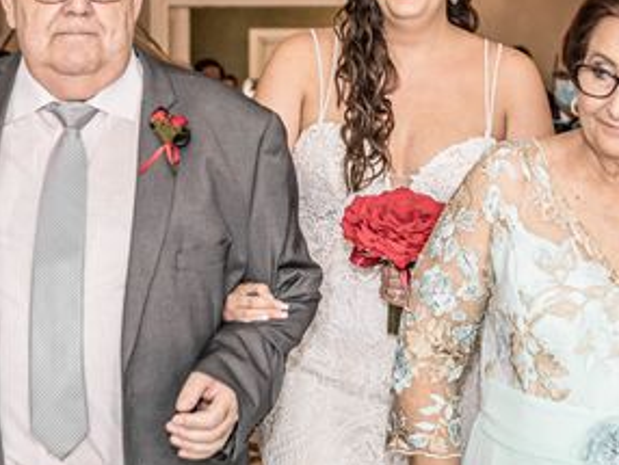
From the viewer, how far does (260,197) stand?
2.62 meters

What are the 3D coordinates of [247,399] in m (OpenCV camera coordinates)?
(-0.10, 0.27, 2.51)

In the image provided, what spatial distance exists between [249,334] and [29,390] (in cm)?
36

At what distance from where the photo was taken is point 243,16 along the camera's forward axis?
11.9 meters

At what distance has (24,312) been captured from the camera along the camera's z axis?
2.49m

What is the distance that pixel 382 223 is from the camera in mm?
3001

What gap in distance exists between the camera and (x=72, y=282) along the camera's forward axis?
2476 millimetres

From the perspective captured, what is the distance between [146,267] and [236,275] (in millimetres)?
206

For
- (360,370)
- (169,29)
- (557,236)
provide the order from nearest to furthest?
1. (557,236)
2. (360,370)
3. (169,29)

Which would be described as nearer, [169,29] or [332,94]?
[332,94]

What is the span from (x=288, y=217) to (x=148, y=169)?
28 centimetres

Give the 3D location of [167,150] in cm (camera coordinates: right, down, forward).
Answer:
(-23, -13, 254)

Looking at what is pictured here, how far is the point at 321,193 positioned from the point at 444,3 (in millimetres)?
523

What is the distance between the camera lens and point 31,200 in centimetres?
252

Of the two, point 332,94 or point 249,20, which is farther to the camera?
point 249,20

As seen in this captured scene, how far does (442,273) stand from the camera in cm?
257

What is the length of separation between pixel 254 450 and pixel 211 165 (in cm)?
563

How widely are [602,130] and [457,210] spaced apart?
285 mm

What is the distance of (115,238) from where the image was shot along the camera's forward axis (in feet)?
8.23

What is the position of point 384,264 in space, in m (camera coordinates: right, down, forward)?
(0.15, 0.06, 3.08)

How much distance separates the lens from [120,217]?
2.52 meters

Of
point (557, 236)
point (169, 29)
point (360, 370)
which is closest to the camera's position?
point (557, 236)

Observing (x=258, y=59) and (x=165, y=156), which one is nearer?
(x=165, y=156)
